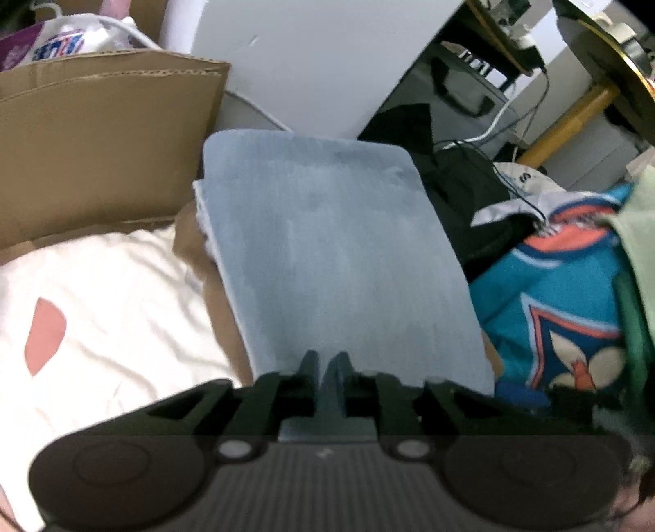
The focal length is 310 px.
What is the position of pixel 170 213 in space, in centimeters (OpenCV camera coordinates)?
(-18.2, -7.6, 32.0)

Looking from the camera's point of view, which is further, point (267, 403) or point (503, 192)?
point (503, 192)

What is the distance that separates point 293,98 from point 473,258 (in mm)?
277

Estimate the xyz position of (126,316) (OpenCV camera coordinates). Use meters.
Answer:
(-0.203, 0.039, 0.260)

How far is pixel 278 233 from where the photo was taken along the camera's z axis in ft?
0.632

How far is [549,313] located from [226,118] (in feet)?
1.296

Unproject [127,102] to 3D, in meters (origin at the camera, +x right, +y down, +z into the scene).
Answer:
(-0.155, -0.139, 0.169)

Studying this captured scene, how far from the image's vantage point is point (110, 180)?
24.0cm

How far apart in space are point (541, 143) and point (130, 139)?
2.789 ft

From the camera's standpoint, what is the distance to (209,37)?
189mm

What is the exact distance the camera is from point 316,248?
0.665ft

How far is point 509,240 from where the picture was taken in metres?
0.295

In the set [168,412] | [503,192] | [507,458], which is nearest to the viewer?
[507,458]

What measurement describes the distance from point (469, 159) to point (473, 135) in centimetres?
5.7

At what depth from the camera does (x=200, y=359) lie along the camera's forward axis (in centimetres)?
27.8

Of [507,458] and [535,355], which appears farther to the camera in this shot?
[535,355]

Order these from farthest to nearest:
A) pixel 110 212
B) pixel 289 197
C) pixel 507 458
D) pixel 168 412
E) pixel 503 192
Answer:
pixel 503 192 > pixel 110 212 > pixel 289 197 > pixel 168 412 > pixel 507 458

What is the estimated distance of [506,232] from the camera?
0.295 m

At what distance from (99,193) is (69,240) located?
7.2 centimetres

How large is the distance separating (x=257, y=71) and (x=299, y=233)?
19.8cm

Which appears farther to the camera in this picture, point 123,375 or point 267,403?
point 123,375

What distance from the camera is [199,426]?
0.066m

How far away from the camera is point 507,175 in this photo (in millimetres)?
601
